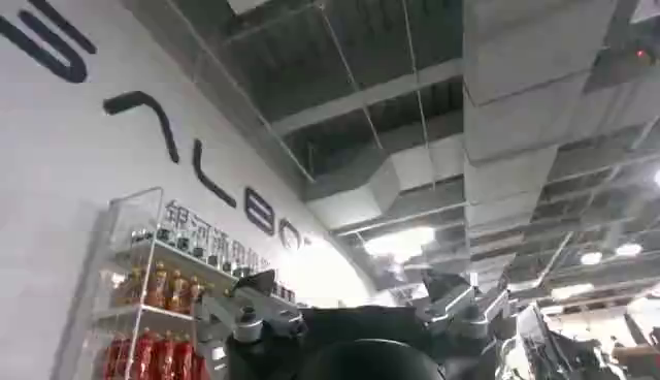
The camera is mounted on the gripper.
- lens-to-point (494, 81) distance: 0.899 m
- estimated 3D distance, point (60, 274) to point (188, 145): 0.382 m
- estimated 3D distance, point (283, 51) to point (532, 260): 1.707 m
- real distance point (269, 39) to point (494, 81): 0.669 m
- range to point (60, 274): 0.385 m
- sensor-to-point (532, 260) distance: 1.886 m
